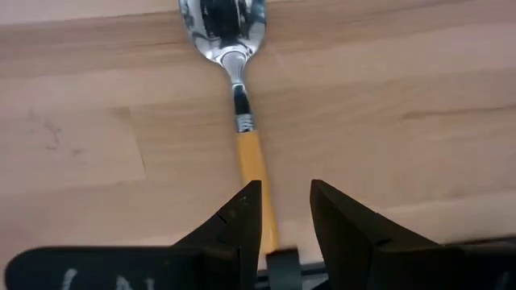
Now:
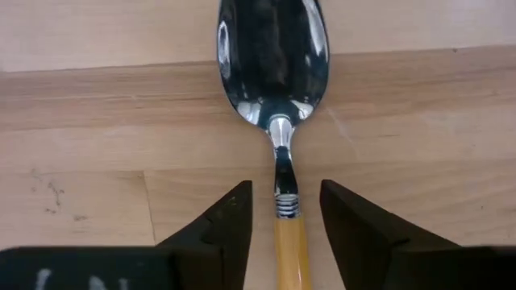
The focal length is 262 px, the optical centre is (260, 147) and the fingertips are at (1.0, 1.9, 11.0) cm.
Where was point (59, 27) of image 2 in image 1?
out of view
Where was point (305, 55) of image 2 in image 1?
[247, 0]
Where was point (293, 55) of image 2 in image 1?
[239, 1]
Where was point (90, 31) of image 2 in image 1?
out of view
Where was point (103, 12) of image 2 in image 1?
out of view
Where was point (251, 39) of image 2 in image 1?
out of view
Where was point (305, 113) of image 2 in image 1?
[252, 49]
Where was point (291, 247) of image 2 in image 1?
[250, 159]
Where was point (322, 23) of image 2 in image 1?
out of view
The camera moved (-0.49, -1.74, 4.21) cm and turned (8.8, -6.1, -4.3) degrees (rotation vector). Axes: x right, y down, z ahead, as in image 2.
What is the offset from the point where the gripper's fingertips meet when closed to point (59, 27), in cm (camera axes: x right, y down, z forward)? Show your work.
Same point in image 1: out of view, so can't triangulate
Depth by eye ≈ 11.5 cm
Right of the camera ≈ -9.0 cm
Down from the camera ≈ -5.4 cm
From the fingertips = (right, down, depth) - fingertips = (-9.0, -5.4, 11.5) - (1.0, 1.9, 11.0) = (-10.0, -7.3, 0.5) cm
Between the fingers? no
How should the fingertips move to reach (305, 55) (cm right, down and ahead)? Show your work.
Same point in image 1: (247, 0)
Lens distortion: small
With the camera's turn undone = (247, 0) rotated by (-8.8, 6.1, 4.3) degrees = (284, 49)
Parallax in x = 284 - 305 = -21 px
Pixels from centre = 284 - 260 = 24 px
Depth = (focal length × move right - pixels from centre × move ahead) / parallax = (262 × (-0.49) - 24 × 4.21) / (-21) = (-128.38 - 101.04) / (-21) = -229.42 / (-21) = 10.9 cm
Right of the camera = (x - centre x) × depth / focal length = (305 - 260) × 10.9 / 262 = 1.9 cm
Down from the camera = (y - centre y) × depth / focal length = (55 - 147) × 10.9 / 262 = -3.8 cm
From the fingertips = (right, down, depth) - fingertips = (1.9, -3.8, 10.9) - (1.0, 1.9, 11.0) = (0.9, -5.7, -0.1) cm
Between the fingers? no
